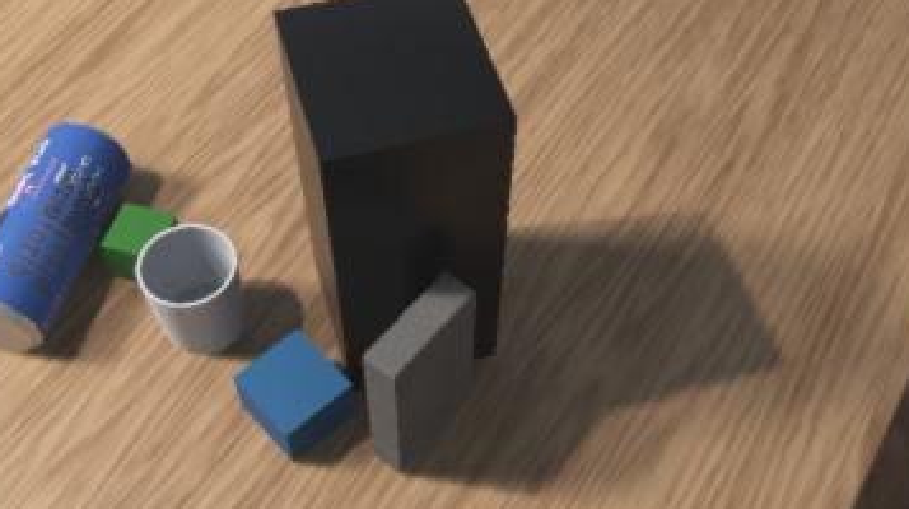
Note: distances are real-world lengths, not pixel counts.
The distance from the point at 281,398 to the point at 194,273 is 11.0 centimetres.
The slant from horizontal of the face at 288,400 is 0 degrees.
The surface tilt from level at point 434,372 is 90 degrees.
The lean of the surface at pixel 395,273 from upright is 0 degrees.
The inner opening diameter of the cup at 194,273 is 5.0 centimetres.
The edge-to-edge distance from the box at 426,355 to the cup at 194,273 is 10.5 centimetres.
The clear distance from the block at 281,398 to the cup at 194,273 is 3.4 centimetres.
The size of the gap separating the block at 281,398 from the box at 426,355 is 2.3 centimetres.
